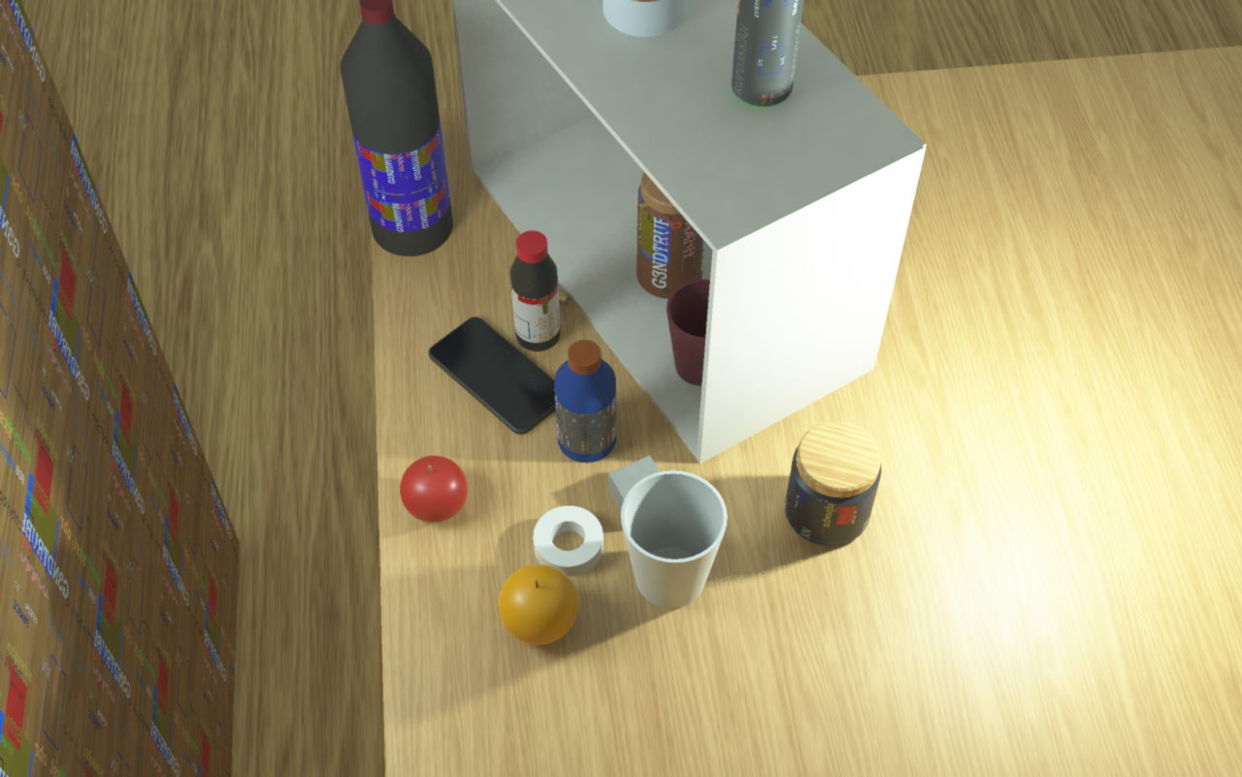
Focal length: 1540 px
pixel (x=744, y=301) observed depth ... 4.3 ft.
depth to the cup at (x=672, y=531) ... 4.6 ft.
the jar at (x=833, y=483) camera range ... 4.5 ft.
pixel (x=594, y=129) z distance from camera ... 5.7 ft.
more distant: pixel (x=1085, y=496) or pixel (x=121, y=533) ... Pixel (x=121, y=533).
distance camera to the bottle at (x=535, y=293) ... 4.9 ft.
